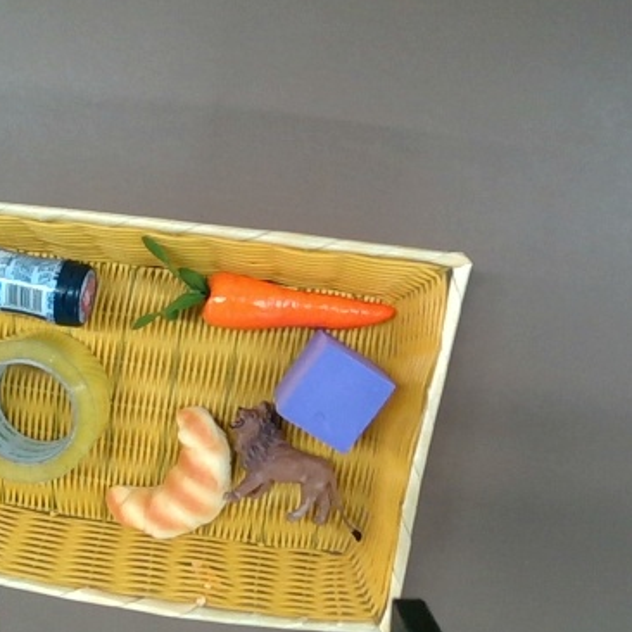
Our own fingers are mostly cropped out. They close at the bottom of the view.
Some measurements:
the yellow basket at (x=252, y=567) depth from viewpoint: 54.1cm
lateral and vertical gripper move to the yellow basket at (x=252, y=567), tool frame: right 2.1cm / down 14.3cm
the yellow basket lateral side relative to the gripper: right
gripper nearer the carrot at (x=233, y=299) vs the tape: the carrot
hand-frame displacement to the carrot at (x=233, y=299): right 0.6cm / up 7.3cm / forward 33.0cm
